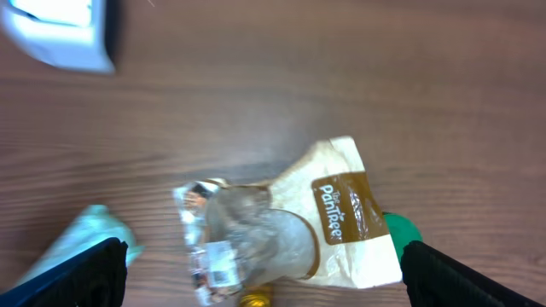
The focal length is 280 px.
lateral and vertical fingertip move to the white barcode scanner (inches; use signs: + is left and up) = 8.9, 2.7
the white barcode scanner depth (inches) = 11.7
